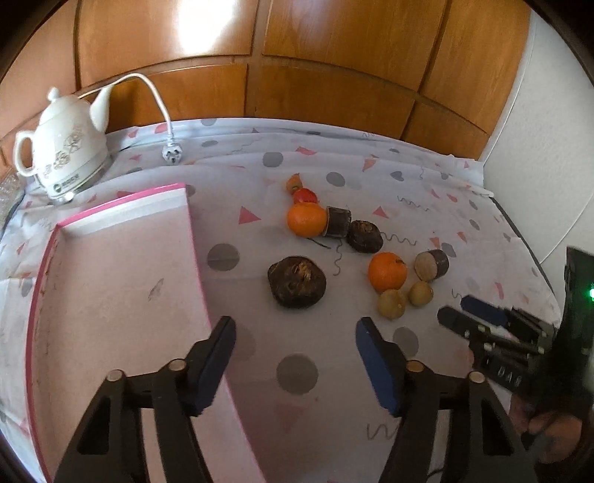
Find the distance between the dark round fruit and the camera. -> 17.7cm
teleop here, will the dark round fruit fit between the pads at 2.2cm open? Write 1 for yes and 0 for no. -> 0
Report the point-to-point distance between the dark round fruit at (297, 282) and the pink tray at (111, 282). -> 17.5cm
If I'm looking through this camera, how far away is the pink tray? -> 16.3cm
